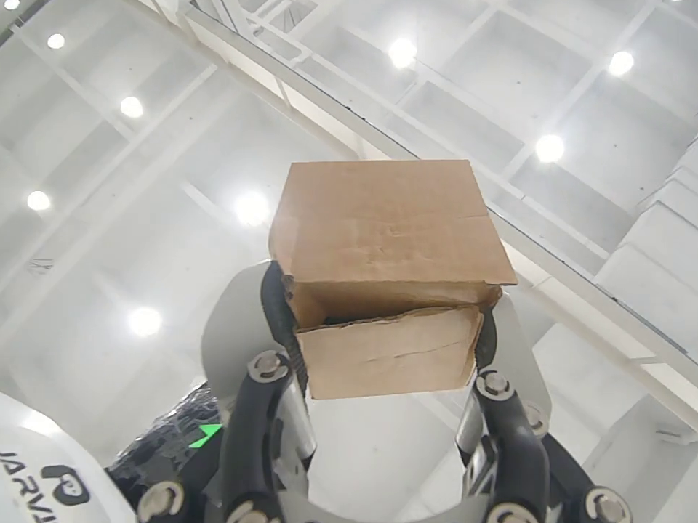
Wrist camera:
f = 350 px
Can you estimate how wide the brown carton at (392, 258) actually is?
About 7.2 centimetres.
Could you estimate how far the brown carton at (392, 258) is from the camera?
It's about 11.4 centimetres away.
